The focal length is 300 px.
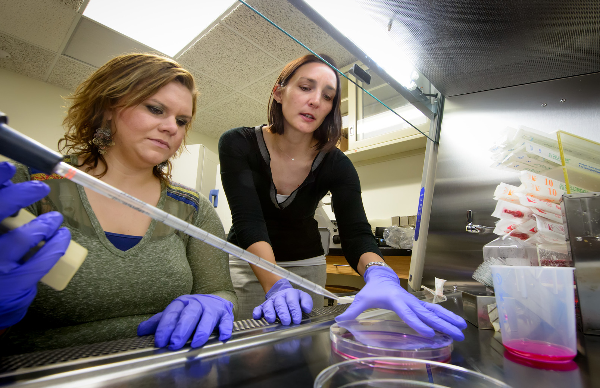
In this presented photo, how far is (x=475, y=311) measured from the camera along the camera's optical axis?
0.63 m

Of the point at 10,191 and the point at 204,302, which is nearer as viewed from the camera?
the point at 10,191

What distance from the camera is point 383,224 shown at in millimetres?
2662

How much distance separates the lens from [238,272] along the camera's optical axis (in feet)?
4.36

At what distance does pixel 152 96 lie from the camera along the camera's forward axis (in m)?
0.93

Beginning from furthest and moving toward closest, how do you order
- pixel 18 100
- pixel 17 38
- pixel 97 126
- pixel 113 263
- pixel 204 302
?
pixel 18 100 > pixel 17 38 > pixel 97 126 > pixel 113 263 > pixel 204 302

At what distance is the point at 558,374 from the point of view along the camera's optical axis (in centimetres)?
40

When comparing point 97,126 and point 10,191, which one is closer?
point 10,191

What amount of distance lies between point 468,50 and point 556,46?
229 mm

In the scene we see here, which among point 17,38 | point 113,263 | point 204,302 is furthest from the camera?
point 17,38

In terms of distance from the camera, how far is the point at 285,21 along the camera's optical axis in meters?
0.51

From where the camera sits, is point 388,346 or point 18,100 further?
point 18,100

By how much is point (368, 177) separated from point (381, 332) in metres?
2.41

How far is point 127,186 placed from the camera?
93 centimetres

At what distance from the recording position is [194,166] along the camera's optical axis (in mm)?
3287

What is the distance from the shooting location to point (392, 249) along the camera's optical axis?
1.91 metres

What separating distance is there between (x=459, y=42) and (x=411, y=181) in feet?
6.10

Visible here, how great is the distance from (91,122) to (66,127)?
0.24 meters

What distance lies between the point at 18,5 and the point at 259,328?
2886 millimetres

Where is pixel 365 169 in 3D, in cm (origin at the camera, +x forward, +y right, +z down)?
(287, 64, -24)

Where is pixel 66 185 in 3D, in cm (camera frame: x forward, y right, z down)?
(81, -64, -2)

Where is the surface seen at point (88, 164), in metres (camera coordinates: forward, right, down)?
(0.90, -0.64, -0.09)

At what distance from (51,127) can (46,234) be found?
10.8 feet
